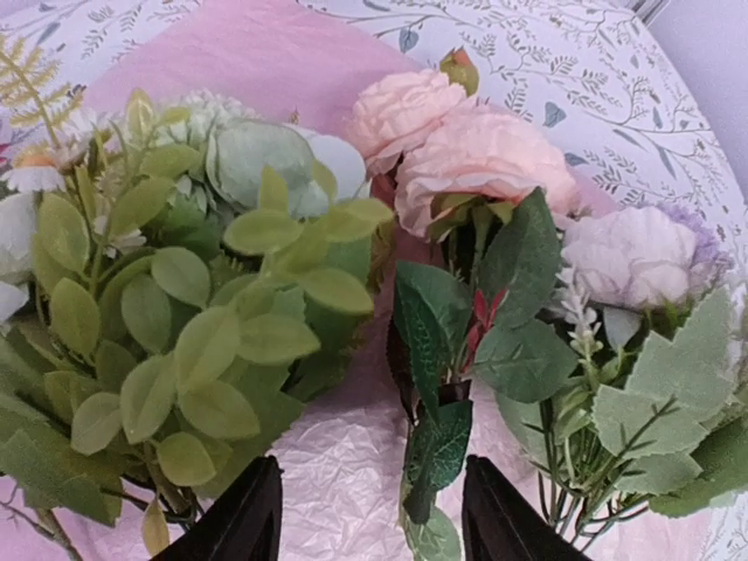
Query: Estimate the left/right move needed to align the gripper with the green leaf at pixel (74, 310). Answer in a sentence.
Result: I need to move sideways to line up with the green leaf at pixel (74, 310), and the move is 7.5cm left.
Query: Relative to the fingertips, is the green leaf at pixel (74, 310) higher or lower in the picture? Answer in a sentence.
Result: The green leaf at pixel (74, 310) is higher in the picture.
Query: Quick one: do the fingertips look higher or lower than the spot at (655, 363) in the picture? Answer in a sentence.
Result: In the picture, the fingertips appear lower than the spot at (655, 363).
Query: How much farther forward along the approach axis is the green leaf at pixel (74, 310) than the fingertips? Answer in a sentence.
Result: Along the gripper's pointing direction, the green leaf at pixel (74, 310) lies ahead of the fingertips by 0.7cm.
